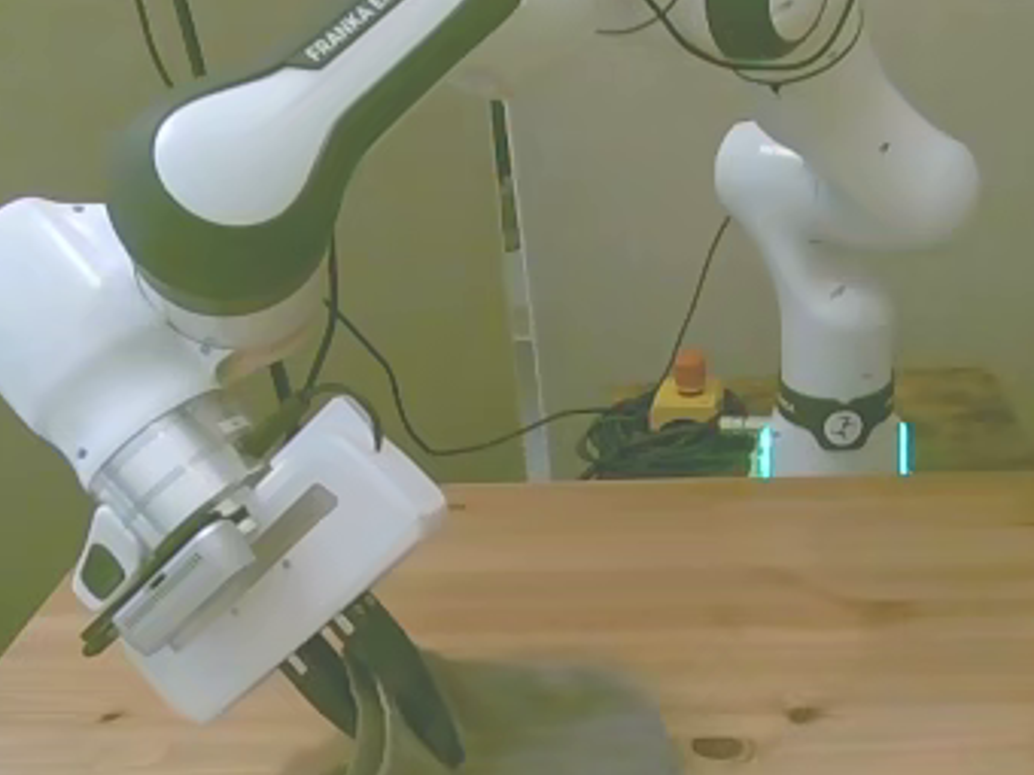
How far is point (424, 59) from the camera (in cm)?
58.3
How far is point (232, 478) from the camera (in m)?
0.58
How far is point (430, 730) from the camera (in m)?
0.62
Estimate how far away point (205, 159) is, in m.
0.52
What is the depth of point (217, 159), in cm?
51.6
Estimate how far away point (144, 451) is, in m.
0.57
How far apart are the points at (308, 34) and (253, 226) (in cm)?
10.6
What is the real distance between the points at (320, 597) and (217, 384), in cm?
12.2
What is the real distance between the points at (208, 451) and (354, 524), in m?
0.08
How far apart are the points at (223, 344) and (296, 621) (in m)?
0.15
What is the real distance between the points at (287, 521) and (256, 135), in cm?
18.0
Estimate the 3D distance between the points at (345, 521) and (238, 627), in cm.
9.2
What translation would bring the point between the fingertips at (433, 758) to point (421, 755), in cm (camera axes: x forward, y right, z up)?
0.7, -0.8, 0.0
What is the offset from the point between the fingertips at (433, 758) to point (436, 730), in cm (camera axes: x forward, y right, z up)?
-1.4, 0.4, 1.6
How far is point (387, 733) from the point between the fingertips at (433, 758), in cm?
2.7
